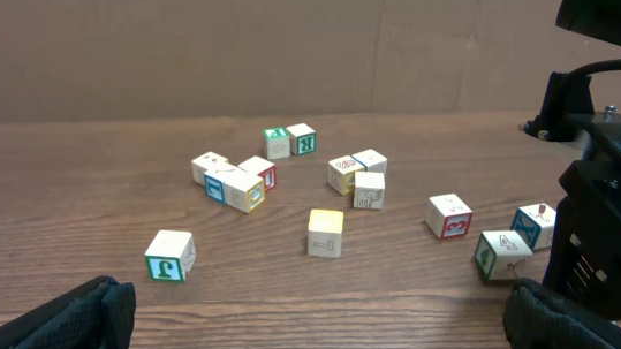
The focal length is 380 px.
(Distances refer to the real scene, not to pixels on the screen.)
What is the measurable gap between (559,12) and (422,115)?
46.6cm

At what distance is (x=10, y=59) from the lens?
58.7cm

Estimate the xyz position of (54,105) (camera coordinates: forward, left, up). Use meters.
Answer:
(0.628, 0.440, 0.119)

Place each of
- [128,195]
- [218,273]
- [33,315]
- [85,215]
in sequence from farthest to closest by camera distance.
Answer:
[128,195]
[85,215]
[218,273]
[33,315]

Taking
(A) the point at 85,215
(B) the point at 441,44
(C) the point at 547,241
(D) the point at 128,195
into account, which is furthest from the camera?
(B) the point at 441,44

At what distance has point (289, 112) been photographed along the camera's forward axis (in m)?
0.637

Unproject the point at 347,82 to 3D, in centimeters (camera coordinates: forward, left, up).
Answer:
(61.0, -6.0, 15.1)

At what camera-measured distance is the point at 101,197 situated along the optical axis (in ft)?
1.367

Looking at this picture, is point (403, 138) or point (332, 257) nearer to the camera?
point (332, 257)

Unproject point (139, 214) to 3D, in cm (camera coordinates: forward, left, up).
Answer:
(39.1, 18.0, -4.2)

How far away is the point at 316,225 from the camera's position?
0.332 meters

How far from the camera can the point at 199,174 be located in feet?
1.393

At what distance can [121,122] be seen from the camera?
1.932 feet

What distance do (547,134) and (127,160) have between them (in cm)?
46.3

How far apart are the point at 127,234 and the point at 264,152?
0.205 m

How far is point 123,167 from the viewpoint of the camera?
471 millimetres

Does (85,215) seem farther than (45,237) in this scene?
Yes

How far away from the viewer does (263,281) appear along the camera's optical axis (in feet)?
1.037

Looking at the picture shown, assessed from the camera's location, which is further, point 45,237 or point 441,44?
point 441,44

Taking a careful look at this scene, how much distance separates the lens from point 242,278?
0.318 m

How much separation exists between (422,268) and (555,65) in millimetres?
489

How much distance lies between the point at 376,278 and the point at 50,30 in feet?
1.984

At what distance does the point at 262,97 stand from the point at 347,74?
145 mm
